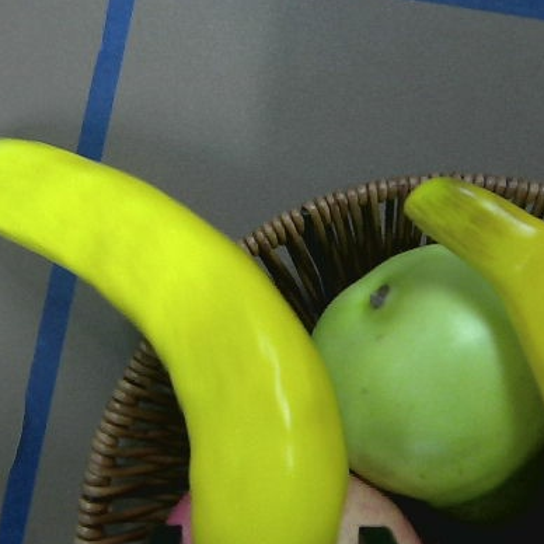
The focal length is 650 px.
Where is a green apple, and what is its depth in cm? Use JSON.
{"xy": [445, 414], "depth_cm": 16.3}
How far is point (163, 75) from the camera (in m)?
0.249
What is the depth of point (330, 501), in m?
0.142
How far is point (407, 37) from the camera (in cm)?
24.6
